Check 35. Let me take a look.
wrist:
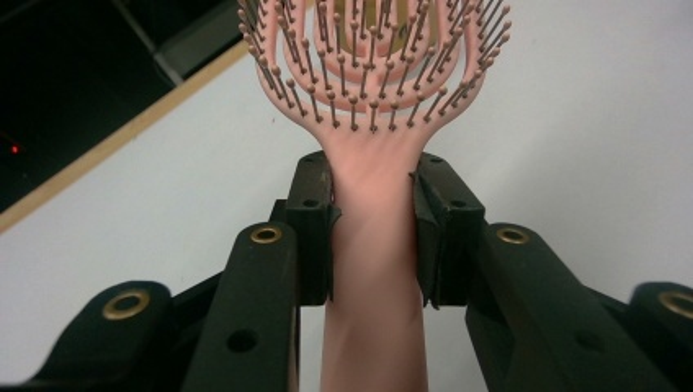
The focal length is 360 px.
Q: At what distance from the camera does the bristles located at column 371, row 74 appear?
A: 95 millimetres
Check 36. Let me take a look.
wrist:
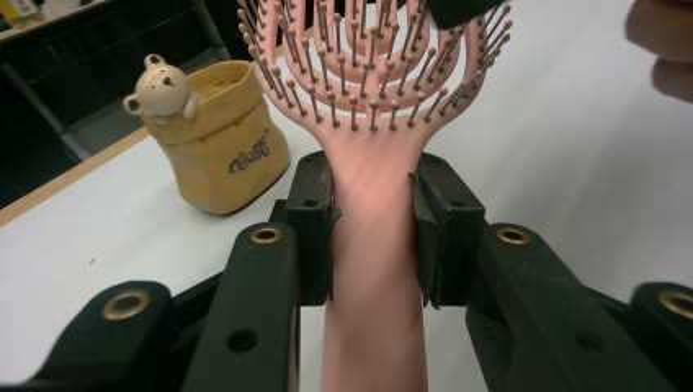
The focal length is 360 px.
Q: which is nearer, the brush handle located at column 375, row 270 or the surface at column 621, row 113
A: the brush handle located at column 375, row 270
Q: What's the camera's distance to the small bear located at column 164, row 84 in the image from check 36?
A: 185 millimetres
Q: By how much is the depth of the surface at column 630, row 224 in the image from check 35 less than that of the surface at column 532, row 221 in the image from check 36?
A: 25 millimetres
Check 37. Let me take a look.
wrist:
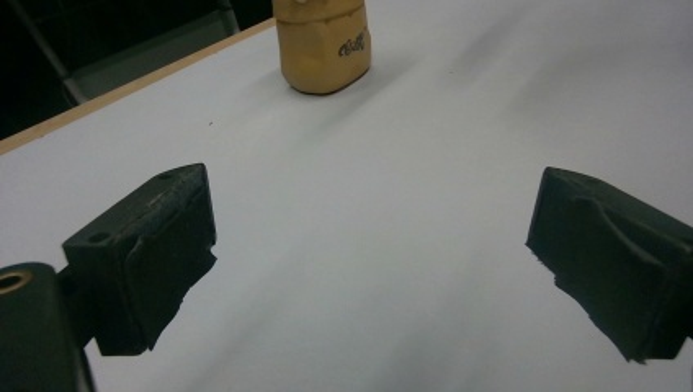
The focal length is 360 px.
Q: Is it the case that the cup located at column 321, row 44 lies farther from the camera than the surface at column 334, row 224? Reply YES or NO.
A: YES
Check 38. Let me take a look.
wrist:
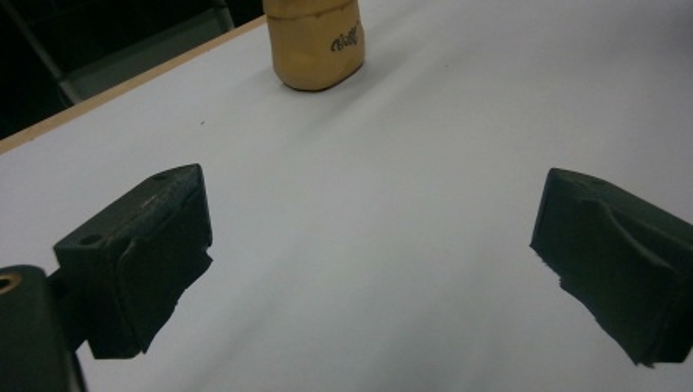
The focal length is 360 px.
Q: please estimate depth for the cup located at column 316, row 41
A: 273 millimetres
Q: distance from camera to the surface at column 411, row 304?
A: 149 millimetres
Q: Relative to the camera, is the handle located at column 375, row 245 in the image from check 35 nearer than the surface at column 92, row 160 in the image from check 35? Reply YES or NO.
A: YES
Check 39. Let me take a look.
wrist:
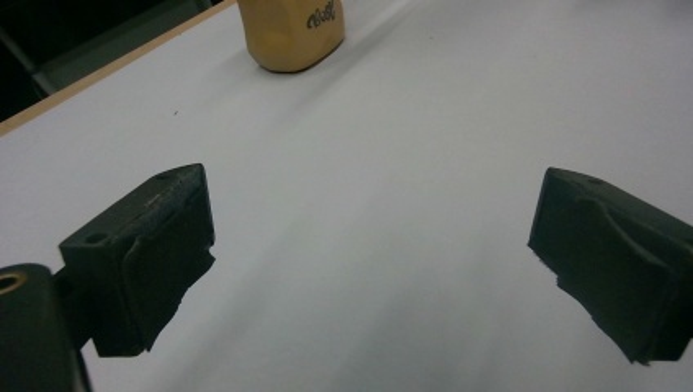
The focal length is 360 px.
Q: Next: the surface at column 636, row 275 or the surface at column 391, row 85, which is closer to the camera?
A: the surface at column 636, row 275
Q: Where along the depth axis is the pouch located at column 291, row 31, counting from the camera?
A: 258 millimetres
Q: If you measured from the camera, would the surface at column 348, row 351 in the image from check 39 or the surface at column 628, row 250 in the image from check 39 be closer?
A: the surface at column 628, row 250 in the image from check 39
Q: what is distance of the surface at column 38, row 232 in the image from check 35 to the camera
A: 317 millimetres
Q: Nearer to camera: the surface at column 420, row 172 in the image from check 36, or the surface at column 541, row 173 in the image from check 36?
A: the surface at column 420, row 172 in the image from check 36
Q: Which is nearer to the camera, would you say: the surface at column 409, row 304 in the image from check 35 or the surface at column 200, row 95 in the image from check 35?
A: the surface at column 409, row 304 in the image from check 35
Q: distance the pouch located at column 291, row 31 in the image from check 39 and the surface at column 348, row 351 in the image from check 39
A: 222 millimetres
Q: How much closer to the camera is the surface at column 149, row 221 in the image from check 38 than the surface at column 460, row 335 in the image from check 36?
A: 79 millimetres
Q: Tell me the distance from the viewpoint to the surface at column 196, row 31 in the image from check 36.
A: 1601 millimetres
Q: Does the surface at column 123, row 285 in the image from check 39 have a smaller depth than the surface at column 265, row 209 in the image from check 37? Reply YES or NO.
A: YES
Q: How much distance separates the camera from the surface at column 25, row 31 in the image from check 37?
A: 1192 millimetres
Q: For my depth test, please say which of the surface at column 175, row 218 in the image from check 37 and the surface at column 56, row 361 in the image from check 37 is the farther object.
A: the surface at column 175, row 218 in the image from check 37
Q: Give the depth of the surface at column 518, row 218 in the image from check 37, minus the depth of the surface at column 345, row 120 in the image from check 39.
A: -49 millimetres
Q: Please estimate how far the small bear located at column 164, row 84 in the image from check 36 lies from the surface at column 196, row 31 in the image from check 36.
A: 1680 millimetres
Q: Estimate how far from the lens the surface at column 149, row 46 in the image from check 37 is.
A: 1521 millimetres
